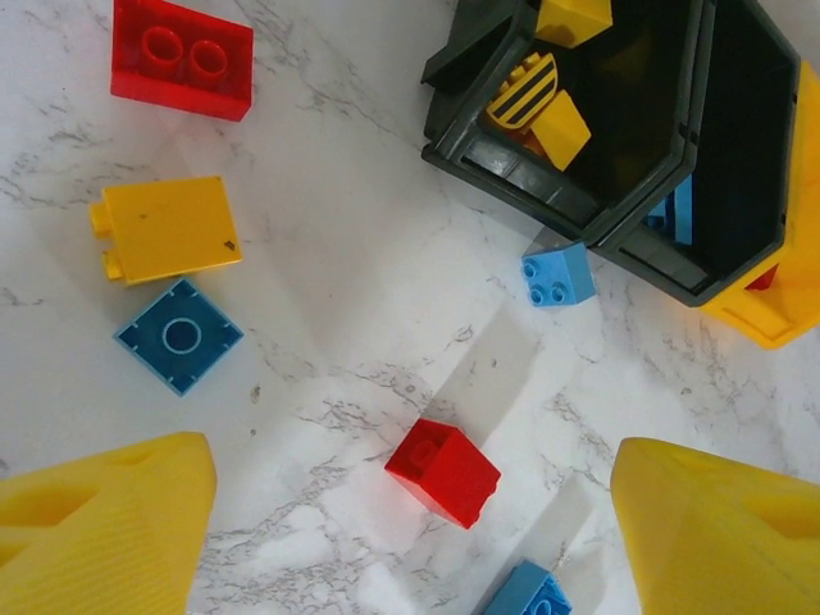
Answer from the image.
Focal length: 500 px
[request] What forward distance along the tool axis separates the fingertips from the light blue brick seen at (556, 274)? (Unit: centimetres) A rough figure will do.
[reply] 19 cm
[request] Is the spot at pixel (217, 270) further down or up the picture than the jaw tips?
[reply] up
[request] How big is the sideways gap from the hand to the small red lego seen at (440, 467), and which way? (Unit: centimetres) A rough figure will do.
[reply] right 1 cm
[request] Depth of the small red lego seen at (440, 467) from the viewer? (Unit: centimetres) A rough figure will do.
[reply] 23 cm
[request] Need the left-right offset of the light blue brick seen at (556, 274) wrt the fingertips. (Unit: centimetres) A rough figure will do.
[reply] right 8 cm
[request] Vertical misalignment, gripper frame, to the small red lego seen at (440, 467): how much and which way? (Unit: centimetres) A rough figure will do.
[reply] down 10 cm
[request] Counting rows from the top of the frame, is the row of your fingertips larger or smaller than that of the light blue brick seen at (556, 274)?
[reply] larger
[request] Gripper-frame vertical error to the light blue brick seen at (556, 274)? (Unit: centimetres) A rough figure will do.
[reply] down 5 cm
